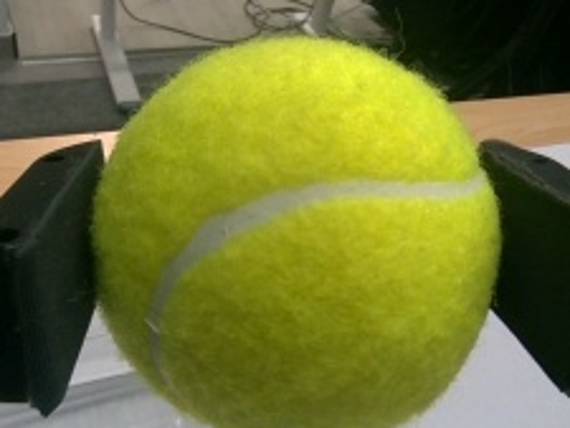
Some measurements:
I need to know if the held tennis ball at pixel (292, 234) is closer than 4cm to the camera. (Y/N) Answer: N
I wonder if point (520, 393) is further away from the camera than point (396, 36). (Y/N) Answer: N
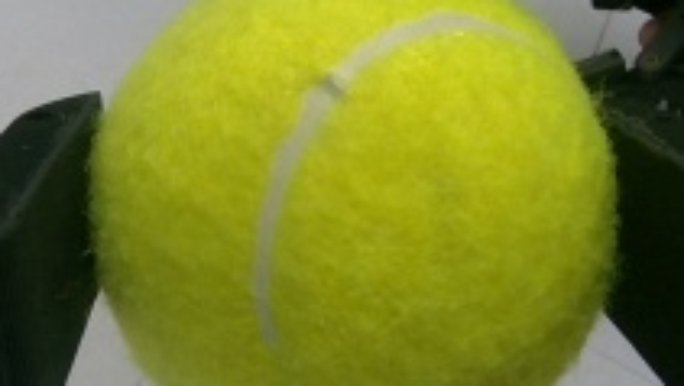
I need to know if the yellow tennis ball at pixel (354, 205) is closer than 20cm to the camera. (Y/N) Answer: Y
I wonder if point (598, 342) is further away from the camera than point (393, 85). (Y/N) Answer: Y
